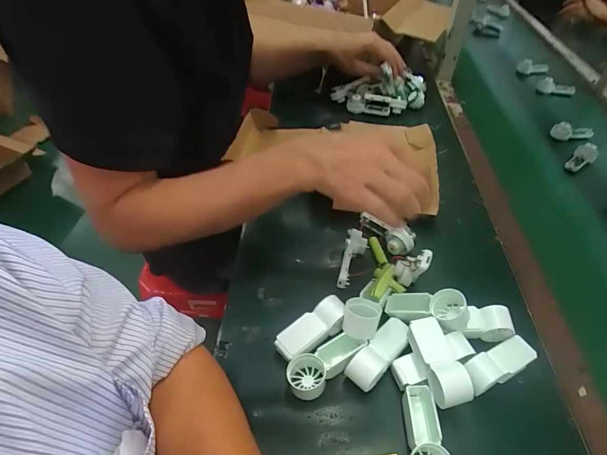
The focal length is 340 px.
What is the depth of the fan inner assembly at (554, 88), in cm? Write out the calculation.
Edges: (535, 84), (575, 88)
Actual span ≈ 10.8 cm
Apparent span = √((575 − 535)² + (88 − 84)²) = 40 px
Distance from the camera = focal length × actual span / apparent span = 340 × 10.8 / 40 = 91.8 cm
